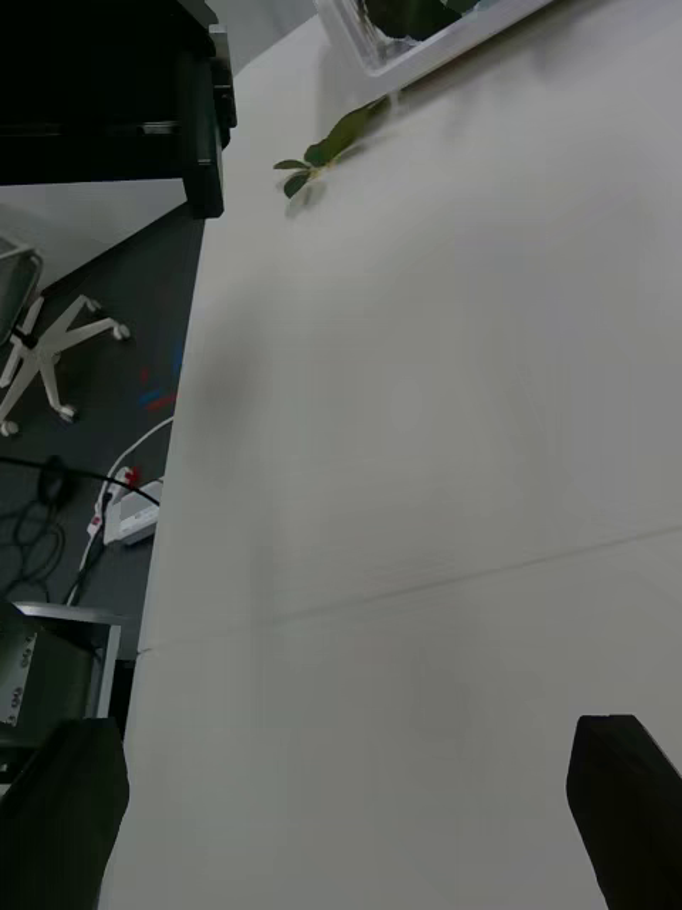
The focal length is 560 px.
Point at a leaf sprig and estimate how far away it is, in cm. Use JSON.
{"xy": [351, 128], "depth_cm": 56.2}
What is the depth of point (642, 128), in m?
0.377
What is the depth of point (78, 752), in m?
0.088
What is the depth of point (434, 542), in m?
0.307
